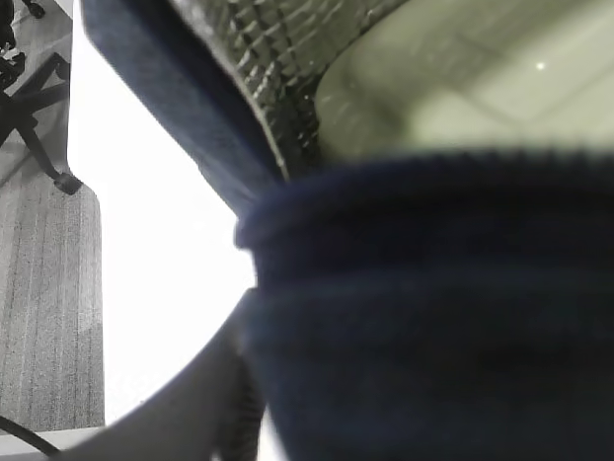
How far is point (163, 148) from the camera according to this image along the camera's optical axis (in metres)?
0.288

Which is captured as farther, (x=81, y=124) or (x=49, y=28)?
(x=49, y=28)

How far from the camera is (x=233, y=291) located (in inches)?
8.51

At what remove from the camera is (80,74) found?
0.374 meters

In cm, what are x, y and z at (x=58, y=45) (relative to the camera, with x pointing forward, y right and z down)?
(217.2, -111.8, -83.2)

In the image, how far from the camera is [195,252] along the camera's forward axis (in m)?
0.237

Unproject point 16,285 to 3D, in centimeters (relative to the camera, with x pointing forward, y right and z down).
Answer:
(147.0, -86.9, 16.4)

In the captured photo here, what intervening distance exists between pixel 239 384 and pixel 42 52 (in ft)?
8.407

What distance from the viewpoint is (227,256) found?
22.8 centimetres

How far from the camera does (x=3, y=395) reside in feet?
4.155

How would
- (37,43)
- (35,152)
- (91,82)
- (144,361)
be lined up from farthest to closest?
(37,43)
(35,152)
(91,82)
(144,361)

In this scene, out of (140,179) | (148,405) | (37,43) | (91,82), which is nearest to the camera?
(148,405)

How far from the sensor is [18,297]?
4.722ft

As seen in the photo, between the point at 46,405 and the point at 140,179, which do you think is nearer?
the point at 140,179

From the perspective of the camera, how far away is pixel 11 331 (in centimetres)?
137.6

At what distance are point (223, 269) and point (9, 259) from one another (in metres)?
1.606

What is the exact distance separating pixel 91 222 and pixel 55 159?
0.410 m

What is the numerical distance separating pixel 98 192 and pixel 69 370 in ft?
3.564

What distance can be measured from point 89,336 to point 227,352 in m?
1.290

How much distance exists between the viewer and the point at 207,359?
8.4 centimetres

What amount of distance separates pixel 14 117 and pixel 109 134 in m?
1.636

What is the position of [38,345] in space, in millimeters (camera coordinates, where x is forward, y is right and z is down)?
(1302, -706, 301)

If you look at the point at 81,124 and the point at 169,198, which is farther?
the point at 81,124
